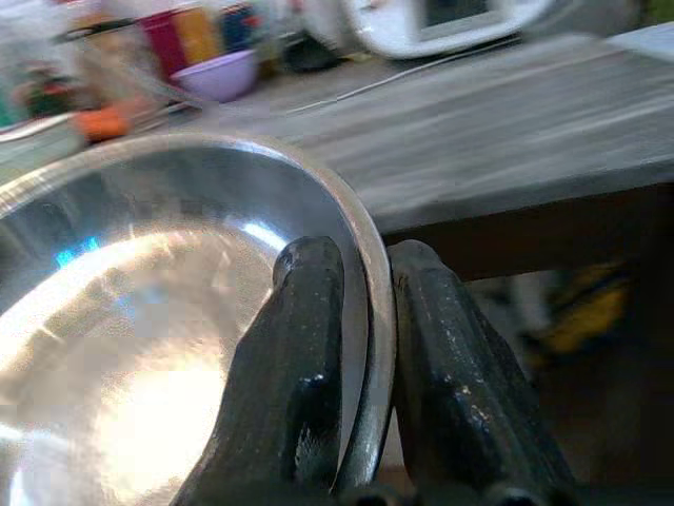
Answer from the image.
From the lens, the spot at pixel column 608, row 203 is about 9.5 inches away.
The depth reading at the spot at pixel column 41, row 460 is 4.8 inches.
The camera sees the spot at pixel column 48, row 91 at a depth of 31.4 inches.
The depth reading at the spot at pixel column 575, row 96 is 12.7 inches.
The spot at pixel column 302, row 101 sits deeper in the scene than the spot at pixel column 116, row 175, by 16.4 inches.
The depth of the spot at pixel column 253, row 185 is 5.8 inches.
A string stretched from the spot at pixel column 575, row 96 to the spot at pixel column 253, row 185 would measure 11.3 inches.
